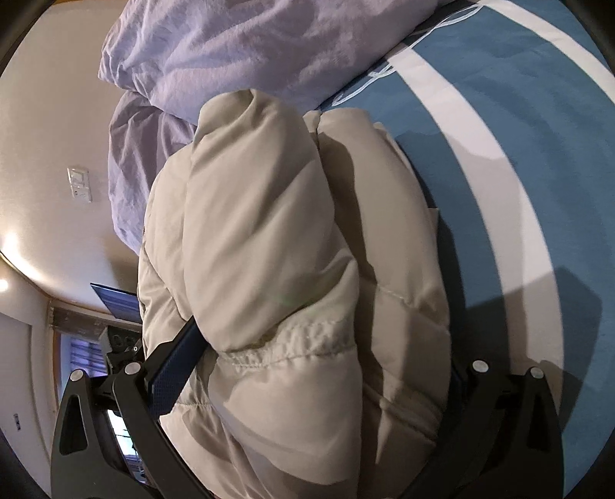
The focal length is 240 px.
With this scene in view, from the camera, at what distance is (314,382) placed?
6.1 cm

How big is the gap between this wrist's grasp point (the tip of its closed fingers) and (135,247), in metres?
0.683

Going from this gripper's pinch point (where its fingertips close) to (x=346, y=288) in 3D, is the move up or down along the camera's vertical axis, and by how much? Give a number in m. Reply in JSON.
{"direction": "up", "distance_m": 0.025}

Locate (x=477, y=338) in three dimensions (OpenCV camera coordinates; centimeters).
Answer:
(7.7, 4.0, 8.1)

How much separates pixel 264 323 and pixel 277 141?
0.197 ft

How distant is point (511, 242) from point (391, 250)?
0.062 metres

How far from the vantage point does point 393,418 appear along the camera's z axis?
0.065 m

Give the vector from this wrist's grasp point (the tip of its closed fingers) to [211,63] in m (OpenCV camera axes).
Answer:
(-0.105, -0.238, 0.053)

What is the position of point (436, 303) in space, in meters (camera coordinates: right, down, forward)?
(0.047, 0.020, 0.076)

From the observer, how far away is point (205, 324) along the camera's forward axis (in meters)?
0.078

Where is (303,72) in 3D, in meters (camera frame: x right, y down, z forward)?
(-0.004, -0.180, 0.192)

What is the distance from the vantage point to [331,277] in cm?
7.3

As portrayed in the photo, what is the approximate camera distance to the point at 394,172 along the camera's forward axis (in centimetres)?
8.9

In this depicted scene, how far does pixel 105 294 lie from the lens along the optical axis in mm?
900

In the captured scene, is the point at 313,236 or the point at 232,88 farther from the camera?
the point at 232,88

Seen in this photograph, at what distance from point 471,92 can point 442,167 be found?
0.062 metres

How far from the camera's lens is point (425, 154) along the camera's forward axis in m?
0.126

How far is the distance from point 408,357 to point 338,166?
3.19 inches

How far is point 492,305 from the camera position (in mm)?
80

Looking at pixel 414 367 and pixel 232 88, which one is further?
pixel 232 88

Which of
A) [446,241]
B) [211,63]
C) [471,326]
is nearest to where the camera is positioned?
[471,326]

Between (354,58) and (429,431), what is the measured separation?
281 mm

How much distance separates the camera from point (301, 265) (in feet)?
0.232

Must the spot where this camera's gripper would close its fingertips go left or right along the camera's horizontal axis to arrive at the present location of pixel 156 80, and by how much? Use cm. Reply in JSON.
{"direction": "left", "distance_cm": 22.0}

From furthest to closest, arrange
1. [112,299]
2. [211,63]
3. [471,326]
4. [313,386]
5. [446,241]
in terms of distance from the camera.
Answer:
1. [112,299]
2. [211,63]
3. [446,241]
4. [471,326]
5. [313,386]

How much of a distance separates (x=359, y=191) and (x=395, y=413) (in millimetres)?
87

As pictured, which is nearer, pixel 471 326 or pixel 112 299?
pixel 471 326
